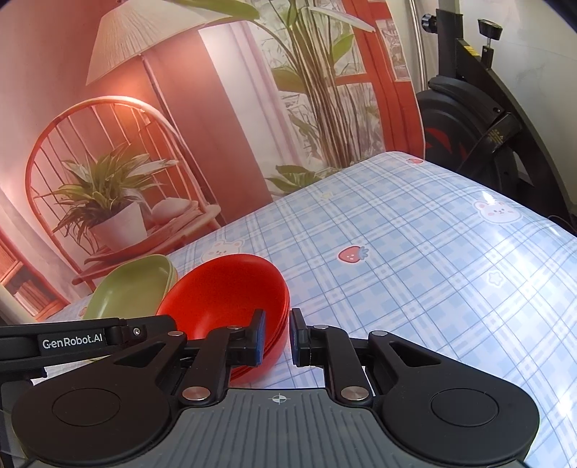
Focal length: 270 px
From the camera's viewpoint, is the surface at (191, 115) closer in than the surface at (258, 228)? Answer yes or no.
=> no
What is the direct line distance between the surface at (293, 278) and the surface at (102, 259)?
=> In the real scene, the surface at (293, 278) and the surface at (102, 259) are separated by 0.525 metres, point to point.
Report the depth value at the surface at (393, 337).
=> Judging by eye, the surface at (393, 337) is 0.084 metres from the camera.
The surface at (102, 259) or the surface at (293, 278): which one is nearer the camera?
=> Checking the surface at (102, 259) against the surface at (293, 278), the one with less depth is the surface at (293, 278).
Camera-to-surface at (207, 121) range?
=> The z-distance from the camera to the surface at (207, 121) is 0.453 metres.
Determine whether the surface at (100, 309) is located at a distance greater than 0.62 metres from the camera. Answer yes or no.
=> no
